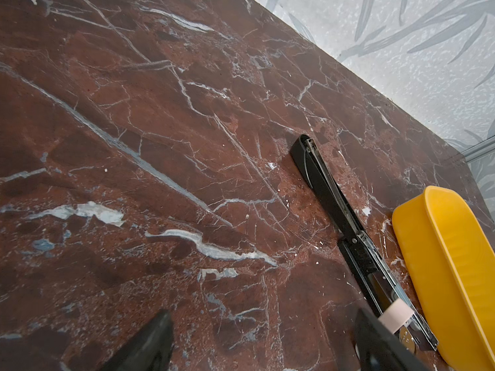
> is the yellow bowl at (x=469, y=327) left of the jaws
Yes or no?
no
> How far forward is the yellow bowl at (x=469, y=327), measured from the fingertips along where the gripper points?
approximately 10 cm
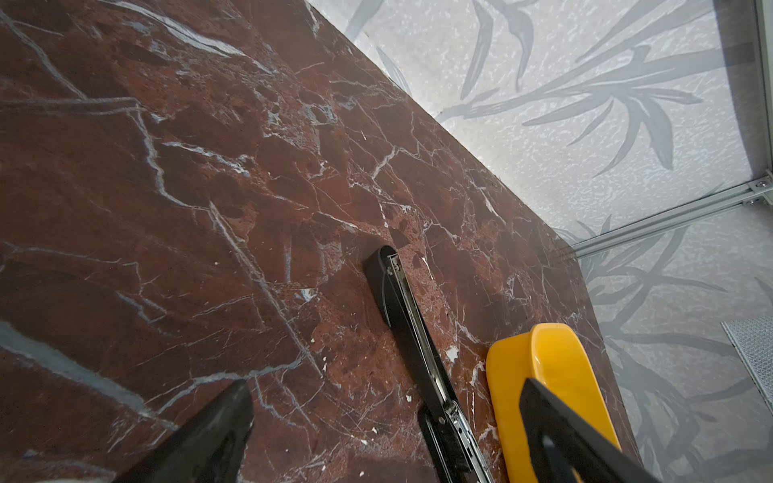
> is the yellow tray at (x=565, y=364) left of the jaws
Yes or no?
no
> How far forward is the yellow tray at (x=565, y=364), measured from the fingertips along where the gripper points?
approximately 20 cm
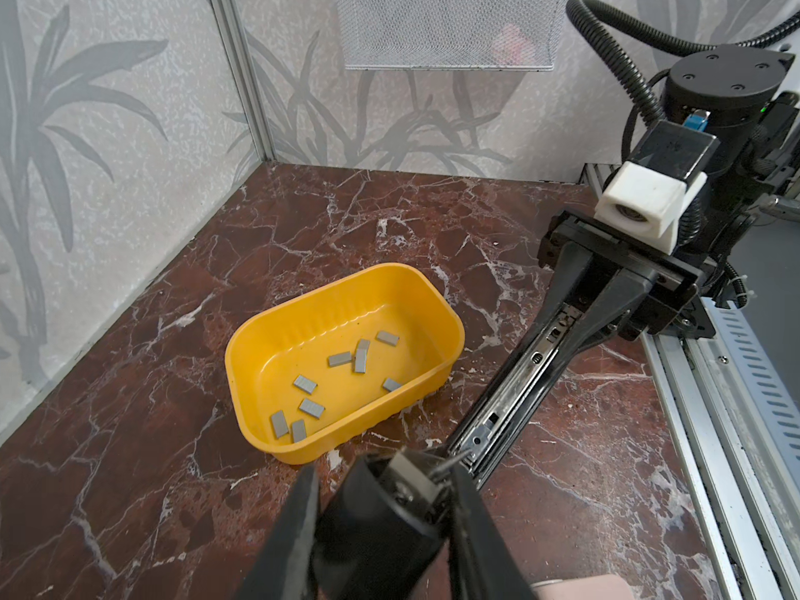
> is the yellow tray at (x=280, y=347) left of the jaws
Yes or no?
yes
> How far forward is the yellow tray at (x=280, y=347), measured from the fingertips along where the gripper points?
approximately 30 cm
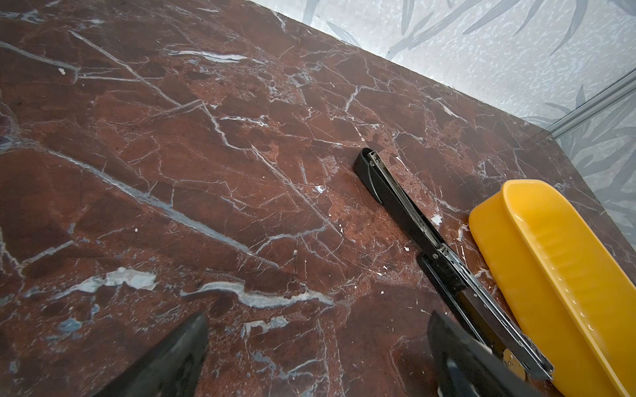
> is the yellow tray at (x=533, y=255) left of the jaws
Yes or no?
no
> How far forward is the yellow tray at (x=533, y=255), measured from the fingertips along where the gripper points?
approximately 13 cm
